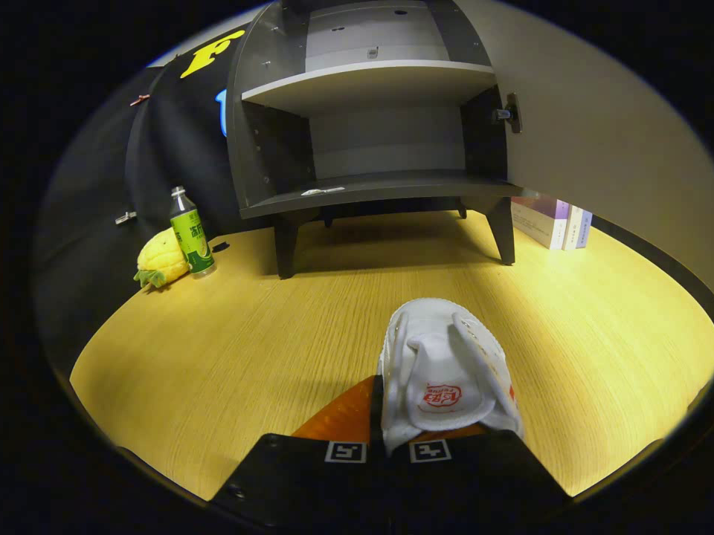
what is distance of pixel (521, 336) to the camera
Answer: Its depth is about 190 mm.
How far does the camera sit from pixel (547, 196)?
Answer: It's 312 mm away.
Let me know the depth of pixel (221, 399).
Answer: Close to 174 mm.
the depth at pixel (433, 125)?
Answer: I'd estimate 439 mm.
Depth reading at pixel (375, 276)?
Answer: 346 mm or so.
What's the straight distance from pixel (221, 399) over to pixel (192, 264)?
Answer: That's roughly 356 mm.
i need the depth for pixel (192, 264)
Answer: I'd estimate 421 mm.
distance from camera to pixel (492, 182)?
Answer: Roughly 254 mm from the viewpoint.
